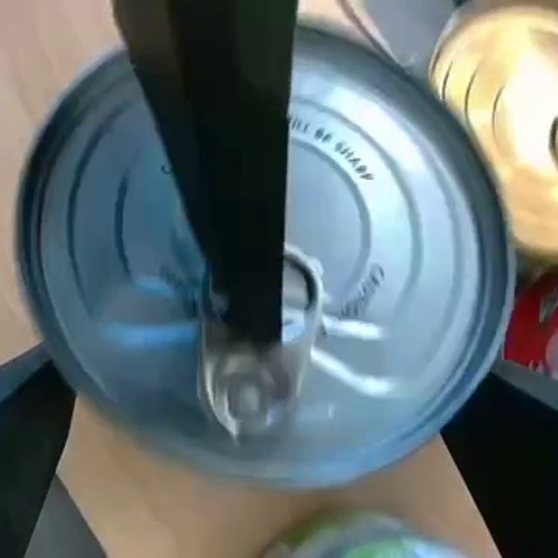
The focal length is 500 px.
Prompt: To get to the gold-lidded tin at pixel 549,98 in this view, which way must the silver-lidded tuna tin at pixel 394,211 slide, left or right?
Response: right

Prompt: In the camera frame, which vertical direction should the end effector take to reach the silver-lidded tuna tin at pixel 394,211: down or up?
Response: up

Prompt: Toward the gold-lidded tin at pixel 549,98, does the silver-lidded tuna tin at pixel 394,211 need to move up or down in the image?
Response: up

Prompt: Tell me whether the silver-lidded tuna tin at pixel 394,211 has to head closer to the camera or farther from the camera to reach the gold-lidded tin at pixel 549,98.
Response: farther

